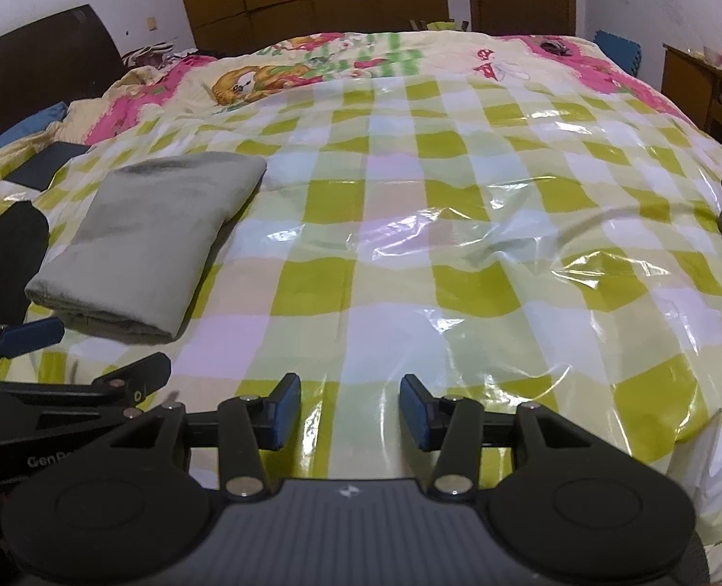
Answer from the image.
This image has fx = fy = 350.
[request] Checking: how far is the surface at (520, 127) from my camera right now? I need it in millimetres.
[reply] Roughly 407mm from the viewpoint.
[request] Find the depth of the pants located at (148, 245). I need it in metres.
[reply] It's 0.268m away.
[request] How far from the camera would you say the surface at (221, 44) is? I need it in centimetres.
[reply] It's roughly 182.9cm from the lens.
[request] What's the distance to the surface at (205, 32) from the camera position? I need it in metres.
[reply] Looks like 1.742m.
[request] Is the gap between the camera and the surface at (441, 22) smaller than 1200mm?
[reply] Nope
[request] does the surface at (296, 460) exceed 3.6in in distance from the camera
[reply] Yep
